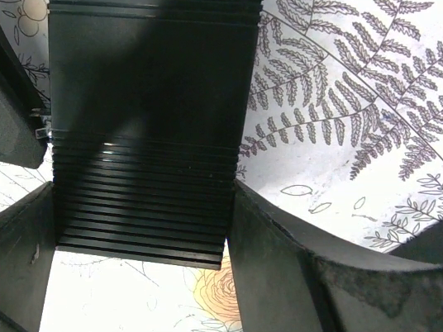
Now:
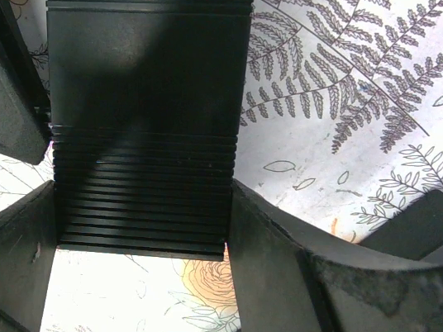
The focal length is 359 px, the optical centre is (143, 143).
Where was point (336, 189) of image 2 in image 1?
[352, 214]
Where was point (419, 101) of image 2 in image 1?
[441, 132]
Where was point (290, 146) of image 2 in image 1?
[309, 171]
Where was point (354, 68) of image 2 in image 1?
[378, 98]
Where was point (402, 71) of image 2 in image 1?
[427, 102]
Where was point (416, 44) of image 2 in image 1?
out of view
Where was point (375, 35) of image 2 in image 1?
[402, 65]
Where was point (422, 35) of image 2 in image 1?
out of view
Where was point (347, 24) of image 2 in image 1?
[374, 53]
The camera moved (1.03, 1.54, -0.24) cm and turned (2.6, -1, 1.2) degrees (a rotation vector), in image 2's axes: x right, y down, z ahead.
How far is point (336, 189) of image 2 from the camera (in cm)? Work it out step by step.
Same point in image 1: (352, 214)
Lens distortion: small
Without the rotation = (352, 214) rotated by (-2.6, 1, -1.2) degrees = (364, 227)
Disparity in y = 227 - 189 = 38 px
Pixels from centre = 227 - 143 = 84 px
Depth = (focal length * move down - pixels from centre * move ahead) / disparity = (359 * 1.54 - 84 * (-0.24)) / 38 = (552.86 - (-20.16)) / 38 = 573.02 / 38 = 15.1 cm
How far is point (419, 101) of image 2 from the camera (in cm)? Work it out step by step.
Same point in image 1: (441, 132)
Lens distortion: too large to triangulate
Depth by eye ~ 13.4 cm
